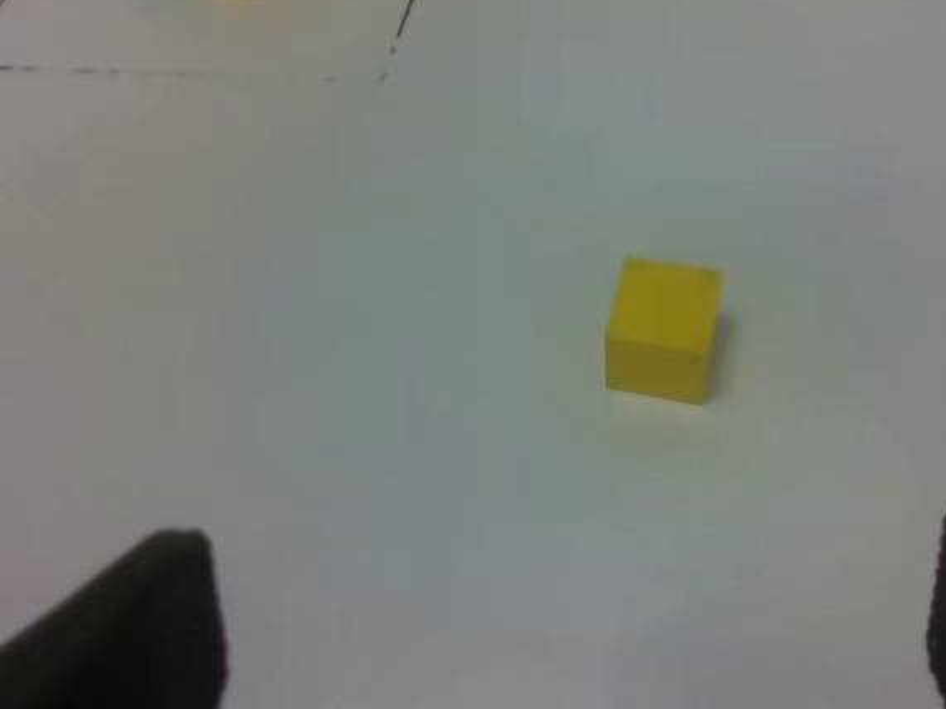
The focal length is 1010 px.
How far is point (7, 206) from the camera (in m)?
0.497
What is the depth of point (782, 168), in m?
0.488
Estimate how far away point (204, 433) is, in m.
0.410
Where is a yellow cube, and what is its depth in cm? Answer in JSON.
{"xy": [663, 330], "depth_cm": 38.8}
